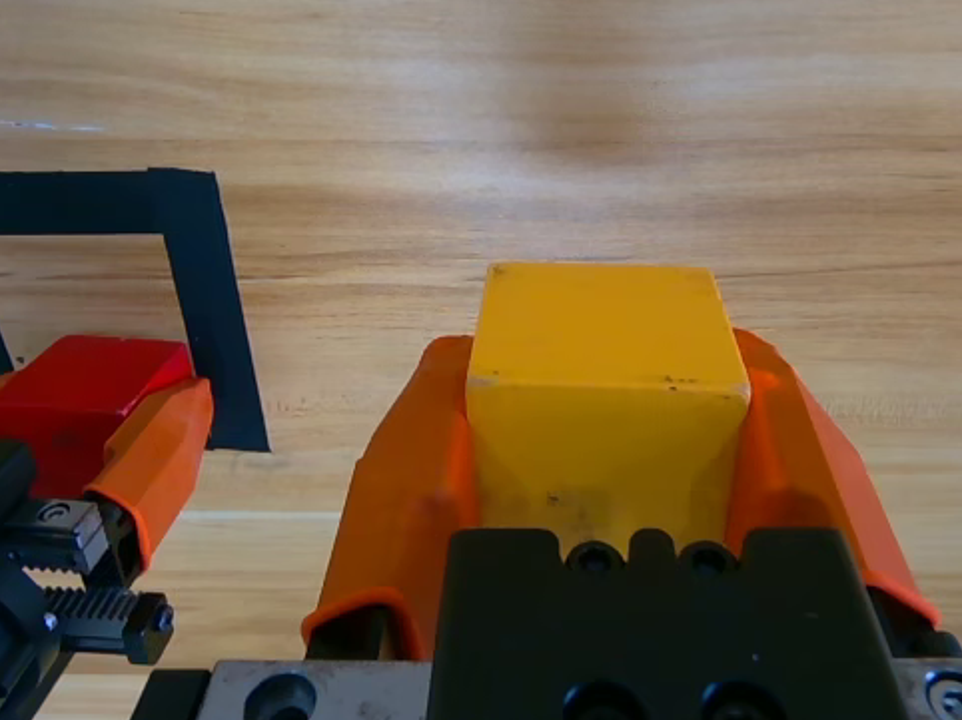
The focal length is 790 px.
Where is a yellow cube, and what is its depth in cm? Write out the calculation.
Location: (609, 383)
Opposite edges: (468, 406), (747, 406)
Size in pixels = 747 - 468 = 279 px
Actual size ≈ 4.1 cm
Depth = focal length · actual size / size in pixels = 790 · 4.1 / 279 = 11.6 cm
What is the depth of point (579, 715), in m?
0.067
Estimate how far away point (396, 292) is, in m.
0.247
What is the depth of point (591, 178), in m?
0.230
